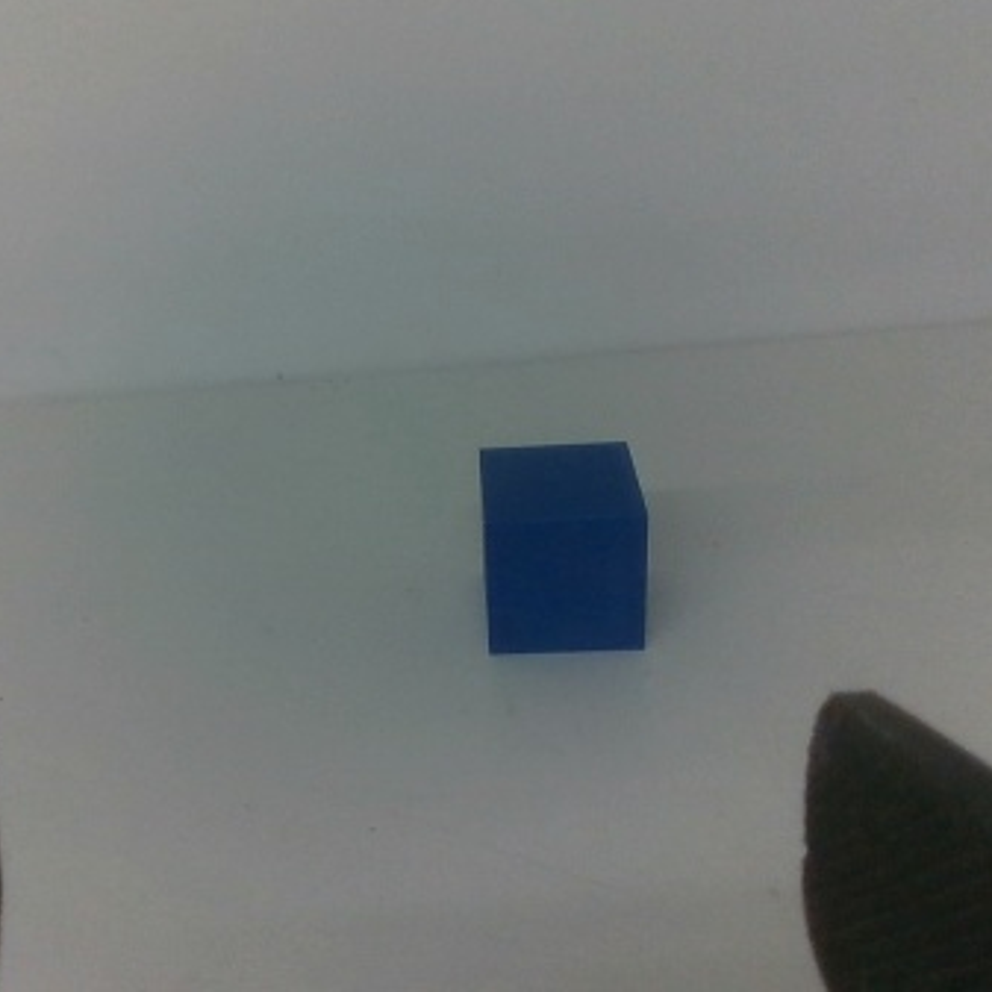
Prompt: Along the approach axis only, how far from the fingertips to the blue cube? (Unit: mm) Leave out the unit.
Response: 280

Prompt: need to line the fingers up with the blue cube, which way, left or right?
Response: right

